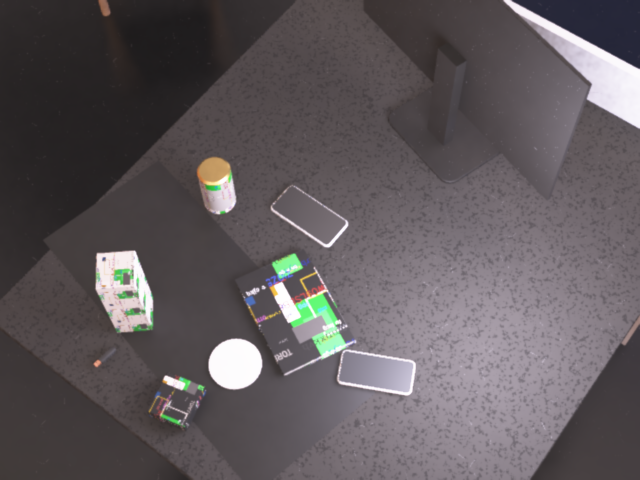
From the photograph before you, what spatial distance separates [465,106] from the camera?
200.3 cm

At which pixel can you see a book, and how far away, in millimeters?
[294,312], 1945 millimeters

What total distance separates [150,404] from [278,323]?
0.939ft

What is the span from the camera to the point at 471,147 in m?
2.124

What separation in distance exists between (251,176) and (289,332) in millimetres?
372

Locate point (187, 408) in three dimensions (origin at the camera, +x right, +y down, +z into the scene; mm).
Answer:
(-243, 309, 1840)

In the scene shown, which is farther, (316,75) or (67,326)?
(316,75)

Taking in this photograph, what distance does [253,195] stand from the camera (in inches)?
82.22

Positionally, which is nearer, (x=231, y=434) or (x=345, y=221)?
(x=231, y=434)

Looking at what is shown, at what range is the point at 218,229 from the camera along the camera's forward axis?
205.1 centimetres

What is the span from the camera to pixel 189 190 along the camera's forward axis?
6.878ft

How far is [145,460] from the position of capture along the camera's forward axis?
9.012 feet

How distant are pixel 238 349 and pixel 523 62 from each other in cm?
74.9

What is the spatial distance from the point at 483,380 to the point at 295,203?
52.6 cm

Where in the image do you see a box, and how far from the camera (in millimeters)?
[176,401], 1847 millimeters

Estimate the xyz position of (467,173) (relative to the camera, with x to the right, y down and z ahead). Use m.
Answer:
(0.308, -0.139, 2.096)

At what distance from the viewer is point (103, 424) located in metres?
2.797

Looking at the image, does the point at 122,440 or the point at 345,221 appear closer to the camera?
the point at 345,221

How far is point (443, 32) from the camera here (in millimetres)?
1916
